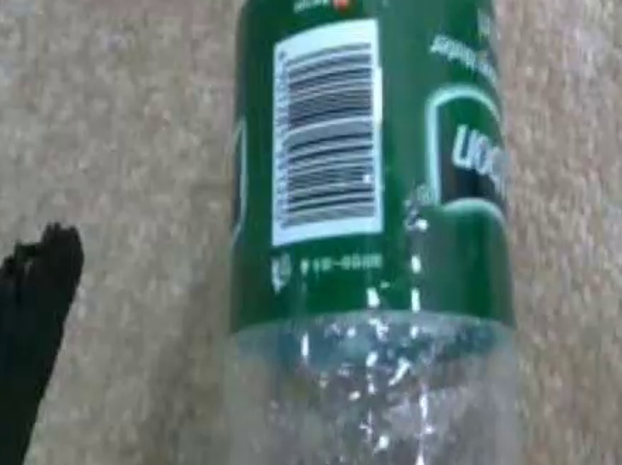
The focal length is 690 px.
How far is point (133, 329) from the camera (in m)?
0.18
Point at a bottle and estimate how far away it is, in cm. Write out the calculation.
Location: (374, 424)
Edges: (231, 256), (507, 241)
Apparent size = √((507 − 231)² + (256 − 241)²) = 276 px
Real size ≈ 5.6 cm
Depth = focal length × real size / apparent size = 690 × 5.6 / 276 = 14.0 cm
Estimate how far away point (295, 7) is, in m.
0.14
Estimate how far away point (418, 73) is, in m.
0.13
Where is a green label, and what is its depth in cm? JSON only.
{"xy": [370, 159], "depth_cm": 12.9}
